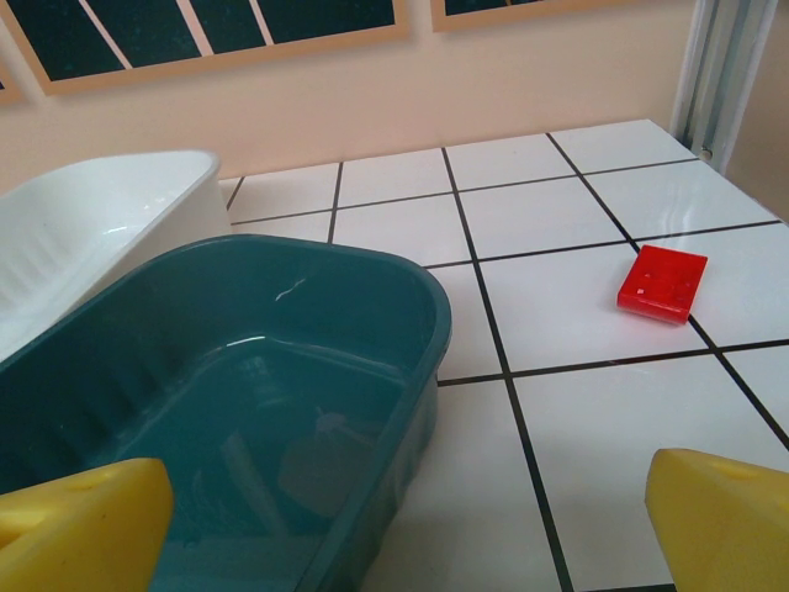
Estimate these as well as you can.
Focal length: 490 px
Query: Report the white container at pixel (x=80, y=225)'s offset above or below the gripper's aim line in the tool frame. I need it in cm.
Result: 4.8 down
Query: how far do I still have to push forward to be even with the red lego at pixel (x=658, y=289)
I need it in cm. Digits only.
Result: 15.7
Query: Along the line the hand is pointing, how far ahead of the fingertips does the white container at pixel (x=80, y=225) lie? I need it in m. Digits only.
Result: 0.311
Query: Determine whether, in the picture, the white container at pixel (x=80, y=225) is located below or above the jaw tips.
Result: above
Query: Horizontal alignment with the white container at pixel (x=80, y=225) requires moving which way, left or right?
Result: left
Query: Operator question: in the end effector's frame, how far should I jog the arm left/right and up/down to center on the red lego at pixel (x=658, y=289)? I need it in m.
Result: 0.133 right and 0.033 down
